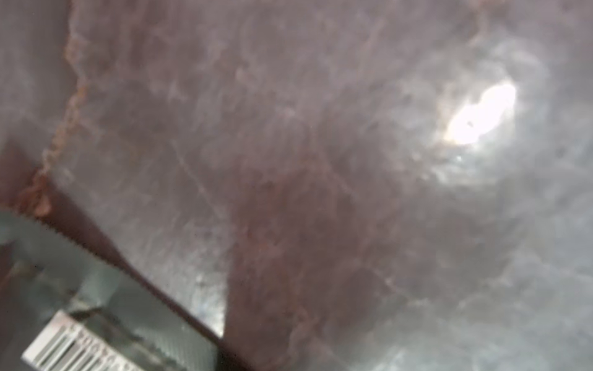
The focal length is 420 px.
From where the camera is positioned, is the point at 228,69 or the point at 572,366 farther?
the point at 572,366

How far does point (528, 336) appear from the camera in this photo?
8.6 cm

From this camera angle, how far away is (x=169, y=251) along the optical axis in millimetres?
79

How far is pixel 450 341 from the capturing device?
0.09m

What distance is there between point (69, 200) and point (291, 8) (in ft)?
0.17

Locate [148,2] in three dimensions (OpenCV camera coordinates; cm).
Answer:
(-2.3, -2.6, 6.1)

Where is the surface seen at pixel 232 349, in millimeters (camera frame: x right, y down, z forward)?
(-14, 33, 88)

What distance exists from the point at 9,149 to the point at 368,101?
64 mm

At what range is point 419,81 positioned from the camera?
0.07 m

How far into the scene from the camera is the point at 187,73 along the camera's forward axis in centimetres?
6.5

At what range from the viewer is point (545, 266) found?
7.9cm

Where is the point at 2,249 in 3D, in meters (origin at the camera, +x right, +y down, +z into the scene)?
(-0.061, 0.012, 0.078)

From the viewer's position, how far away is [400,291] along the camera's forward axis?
0.268 feet

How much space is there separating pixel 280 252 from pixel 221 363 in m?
0.03

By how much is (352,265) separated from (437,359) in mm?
28

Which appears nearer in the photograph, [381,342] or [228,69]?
[228,69]

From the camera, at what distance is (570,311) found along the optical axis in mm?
83

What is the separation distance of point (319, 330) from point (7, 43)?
2.96 inches

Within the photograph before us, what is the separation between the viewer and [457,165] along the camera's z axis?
0.07 metres
